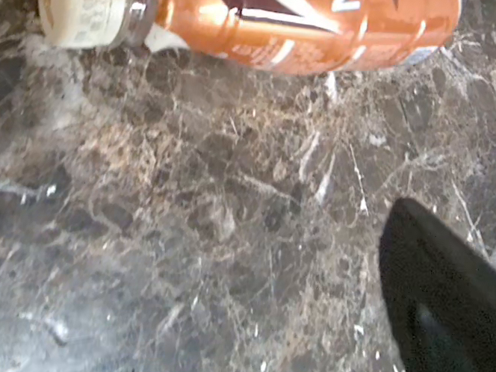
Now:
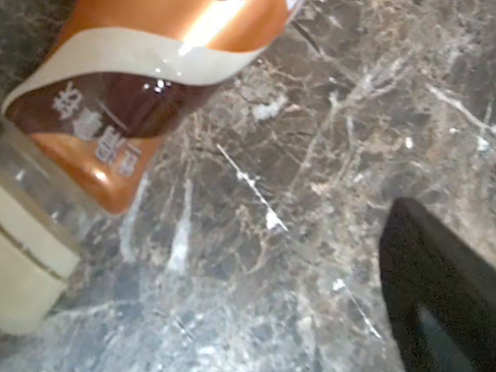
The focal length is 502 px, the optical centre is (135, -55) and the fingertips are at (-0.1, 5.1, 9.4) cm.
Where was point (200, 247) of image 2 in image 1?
[330, 196]
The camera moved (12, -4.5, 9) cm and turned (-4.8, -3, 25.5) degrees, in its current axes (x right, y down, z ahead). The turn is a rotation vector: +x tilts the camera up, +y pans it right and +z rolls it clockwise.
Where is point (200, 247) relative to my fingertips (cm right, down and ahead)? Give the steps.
Same point in image 1: (330, 196)
Lens distortion: small
Corrected for the turn = (330, 196) rotated by (4.8, 3, -25.5) degrees = (434, 41)
Shift in x = 434 - 200 = 234 px
Pixels from centre = 434 - 135 = 299 px
Depth = (focal length · move right - pixels from centre · move ahead) / shift = (502 · 12 - 299 · 9) / 234 = (6024 - 2691) / 234 = 3333 / 234 = 14.2 cm
Right of the camera ≈ 1.8 cm
Down from the camera ≈ 8.0 cm
From the fingertips = (right, down, depth) - fingertips = (1.8, 8.0, 14.2) - (-0.1, 5.1, 9.4) = (1.9, 2.9, 4.8) cm
Between the fingers? no
